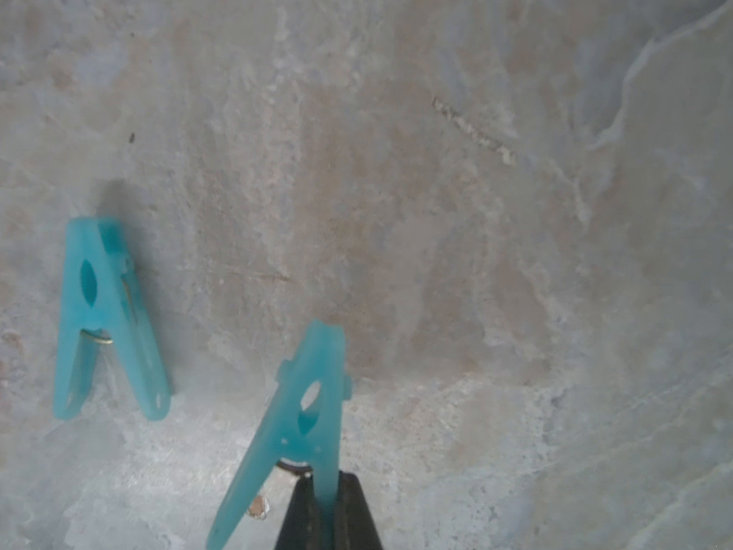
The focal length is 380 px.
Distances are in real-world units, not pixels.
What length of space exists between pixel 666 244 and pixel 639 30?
5.6 cm

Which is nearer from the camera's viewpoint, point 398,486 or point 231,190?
point 231,190

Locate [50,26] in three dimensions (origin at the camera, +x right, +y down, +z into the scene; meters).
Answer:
(-0.084, -0.061, 0.091)

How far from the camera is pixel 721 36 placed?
0.363 feet

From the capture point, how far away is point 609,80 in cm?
11.0

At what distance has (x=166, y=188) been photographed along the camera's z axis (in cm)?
10.2

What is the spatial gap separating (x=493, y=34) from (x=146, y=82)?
0.307 feet

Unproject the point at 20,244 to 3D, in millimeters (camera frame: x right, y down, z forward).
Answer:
(-102, -8, 101)

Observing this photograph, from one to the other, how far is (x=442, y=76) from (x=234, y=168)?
62 millimetres

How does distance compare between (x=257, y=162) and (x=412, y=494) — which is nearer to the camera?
(x=257, y=162)

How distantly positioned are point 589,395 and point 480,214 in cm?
6.6

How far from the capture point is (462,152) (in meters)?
0.109

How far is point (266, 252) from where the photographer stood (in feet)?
0.357

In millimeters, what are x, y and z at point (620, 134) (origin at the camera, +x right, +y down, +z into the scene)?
(69, -36, 113)

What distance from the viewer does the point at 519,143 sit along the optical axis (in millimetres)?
110

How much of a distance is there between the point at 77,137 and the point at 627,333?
170 mm

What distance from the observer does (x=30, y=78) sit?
9.3 cm

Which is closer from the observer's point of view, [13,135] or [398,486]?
[13,135]

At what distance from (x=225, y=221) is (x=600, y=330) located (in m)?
0.117

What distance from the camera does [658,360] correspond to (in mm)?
129

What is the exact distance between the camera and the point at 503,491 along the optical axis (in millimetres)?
133
